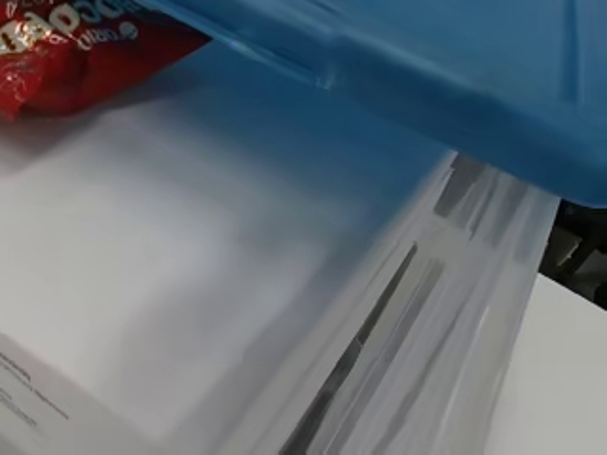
[request] Give a pixel on any box, and its distance along the optical axis in inches. (Use "skip" if it's out of view.)
[reply] <408, 313>, 17.3 inches
[request] If I'm looking through this camera, how far away is the red packet? (Use "skip" if it's out of view.)
[reply] The depth is 8.3 inches.
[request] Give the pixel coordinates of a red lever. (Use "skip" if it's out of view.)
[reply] skip
